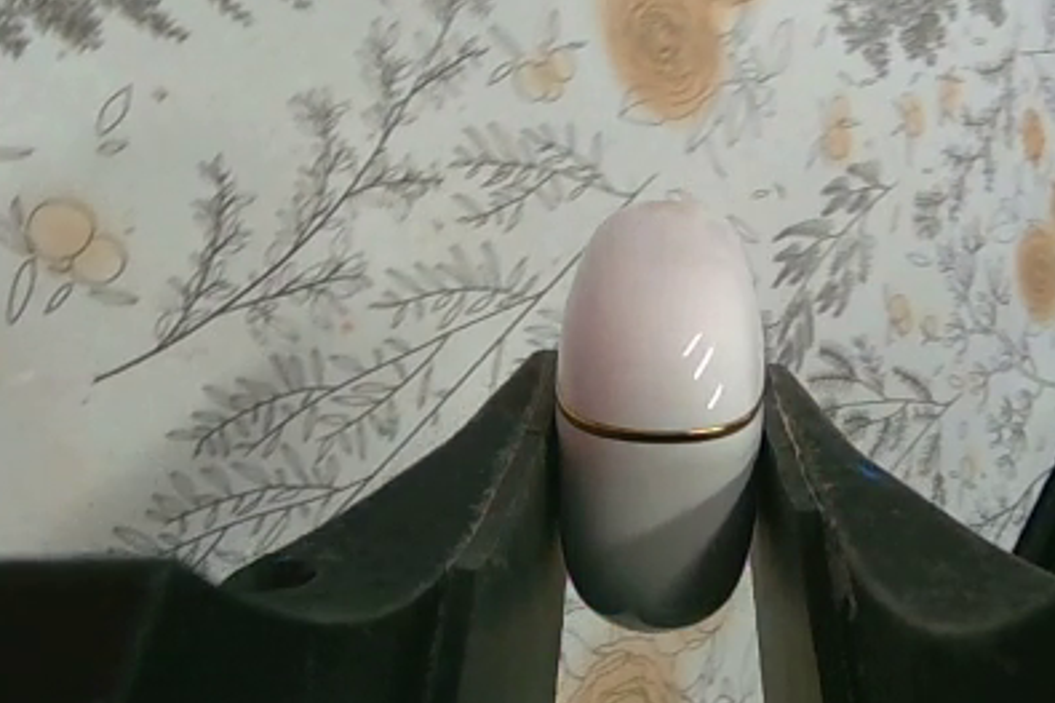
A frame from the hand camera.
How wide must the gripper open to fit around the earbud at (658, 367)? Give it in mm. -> 22 millimetres wide.
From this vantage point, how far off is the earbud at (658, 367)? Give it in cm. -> About 10.7 centimetres from the camera.
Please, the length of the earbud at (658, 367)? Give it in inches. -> That's around 1.9 inches.
